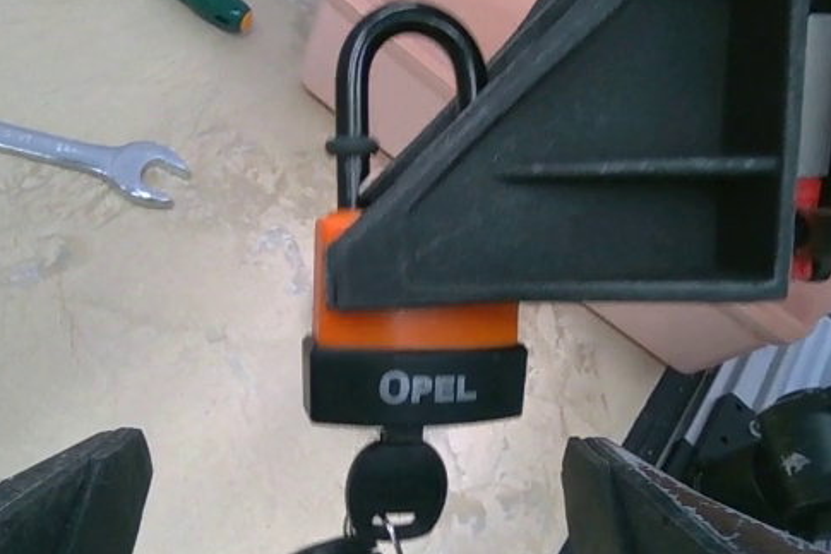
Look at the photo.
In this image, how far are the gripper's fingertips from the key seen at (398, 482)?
14 millimeters
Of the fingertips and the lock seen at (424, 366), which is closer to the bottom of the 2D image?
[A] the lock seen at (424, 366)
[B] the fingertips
B
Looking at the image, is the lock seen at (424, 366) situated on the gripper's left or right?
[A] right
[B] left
A
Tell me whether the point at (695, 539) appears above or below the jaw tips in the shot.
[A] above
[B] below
B
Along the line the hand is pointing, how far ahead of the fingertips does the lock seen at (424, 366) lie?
10 millimeters
